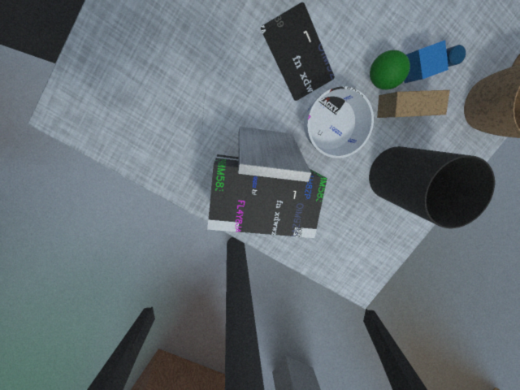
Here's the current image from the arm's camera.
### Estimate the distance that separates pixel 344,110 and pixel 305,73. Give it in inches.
2.5 inches

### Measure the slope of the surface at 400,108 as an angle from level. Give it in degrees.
2°

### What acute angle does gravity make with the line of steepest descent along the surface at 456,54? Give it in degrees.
89°

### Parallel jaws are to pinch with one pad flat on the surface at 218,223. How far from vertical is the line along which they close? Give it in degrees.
0°

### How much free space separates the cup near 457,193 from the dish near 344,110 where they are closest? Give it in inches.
1.6 inches

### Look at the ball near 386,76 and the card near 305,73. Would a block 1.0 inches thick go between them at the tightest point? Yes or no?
yes

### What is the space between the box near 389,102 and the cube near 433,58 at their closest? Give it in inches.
0.5 inches

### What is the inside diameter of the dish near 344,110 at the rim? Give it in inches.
2.8 inches

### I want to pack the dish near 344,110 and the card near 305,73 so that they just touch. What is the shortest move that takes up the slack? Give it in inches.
0.4 inches

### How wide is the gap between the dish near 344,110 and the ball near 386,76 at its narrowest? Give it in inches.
0.9 inches

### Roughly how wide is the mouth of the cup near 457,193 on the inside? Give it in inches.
2.7 inches

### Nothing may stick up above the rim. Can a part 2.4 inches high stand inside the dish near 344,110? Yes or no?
no

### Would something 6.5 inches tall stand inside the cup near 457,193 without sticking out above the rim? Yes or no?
no

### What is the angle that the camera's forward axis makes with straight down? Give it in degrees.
17°

